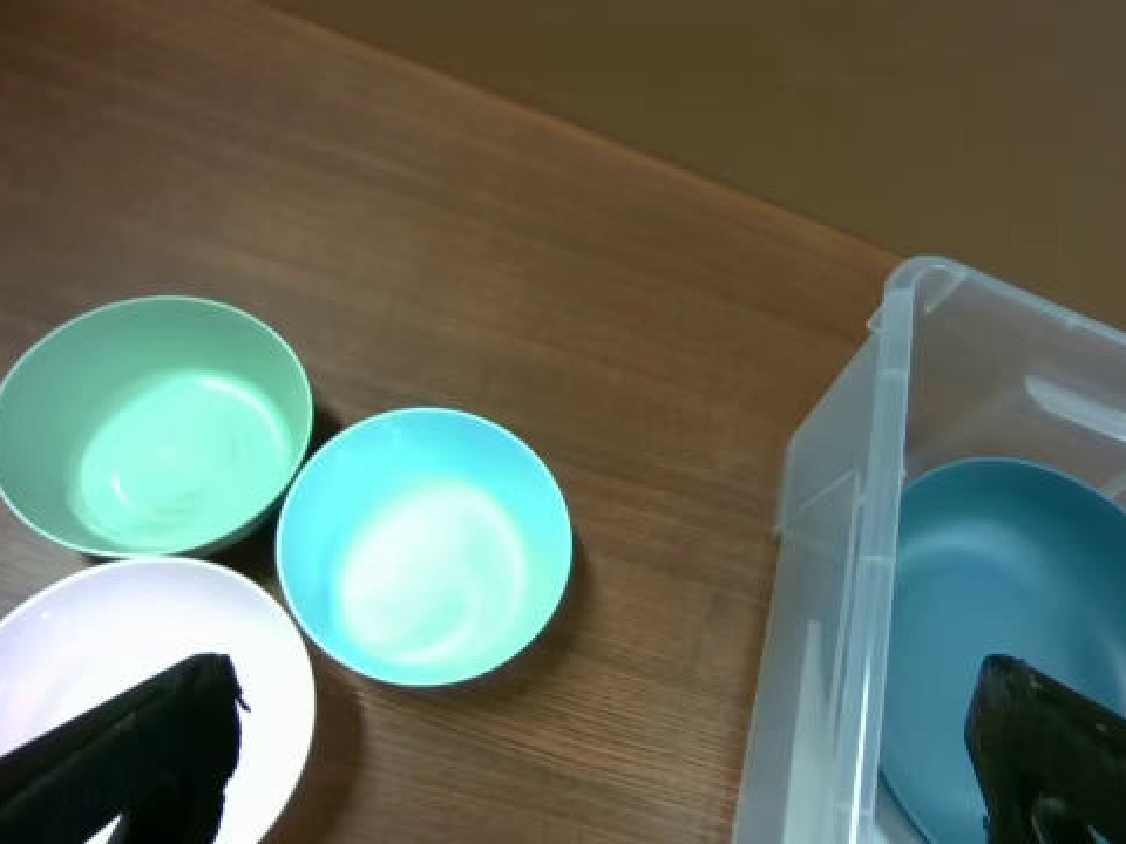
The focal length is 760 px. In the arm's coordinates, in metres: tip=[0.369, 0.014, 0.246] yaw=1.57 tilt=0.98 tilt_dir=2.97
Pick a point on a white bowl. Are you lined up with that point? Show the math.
White bowl: pixel (120, 629)
Where the gripper would land if lowered straight down: (457, 793)
Gap right in the picture ~ -0.139 m
Gap up in the picture ~ 0.055 m
Picture right, in the arm's axes = (cos(yaw), sin(yaw)) = (cos(1.57), sin(1.57)) = (0.001, 1.000)
Picture up, in the arm's axes = (-sin(yaw), cos(yaw)) = (-1.000, 0.001)
Move = gap right * picture right + gap up * picture up = -0.139 * (0.001, 1.000) + 0.055 * (-1.000, 0.001) = (-0.055, -0.139) m
Goal = tip + move = (0.369, 0.014) + (-0.055, -0.139) = (0.314, -0.125) m
Distance to move = sqrt((-0.055)**2 + (-0.139)**2) = 0.149 m
Lined up (within 0.02 m)? 0.149 >= 0.02, so no
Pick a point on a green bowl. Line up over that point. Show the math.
Green bowl: pixel (151, 423)
Where the gripper would land if lowered straight down: (457, 793)
Gap right in the picture ~ -0.158 m
Gap up in the picture ~ 0.154 m
Picture right, in the arm's axes = (cos(yaw), sin(yaw)) = (cos(1.57), sin(1.57)) = (0.001, 1.000)
Picture up, in the arm's axes = (-sin(yaw), cos(yaw)) = (-1.000, 0.001)
Move = gap right * picture right + gap up * picture up = -0.158 * (0.001, 1.000) + 0.154 * (-1.000, 0.001) = (-0.154, -0.158) m
Goal = tip + move = (0.369, 0.014) + (-0.154, -0.158) = (0.215, -0.144) m
Distance to move = sqrt((-0.154)**2 + (-0.158)**2) = 0.221 m
Lined up already (within 0.02 m)? 0.221 >= 0.02, so no
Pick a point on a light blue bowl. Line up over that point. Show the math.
Light blue bowl: pixel (425, 545)
Where the gripper would land if lowered straight down: (457, 793)
Gap right in the picture ~ -0.025 m
Gap up in the picture ~ 0.107 m
Picture right, in the arm's axes = (cos(yaw), sin(yaw)) = (cos(1.57), sin(1.57)) = (0.001, 1.000)
Picture up, in the arm's axes = (-sin(yaw), cos(yaw)) = (-1.000, 0.001)
Move = gap right * picture right + gap up * picture up = -0.025 * (0.001, 1.000) + 0.107 * (-1.000, 0.001) = (-0.107, -0.025) m
Goal = tip + move = (0.369, 0.014) + (-0.107, -0.025) = (0.262, -0.011) m
Distance to move = sqrt((-0.107)**2 + (-0.025)**2) = 0.110 m
Lined up already (within 0.02 m)? 0.110 >= 0.02, so no
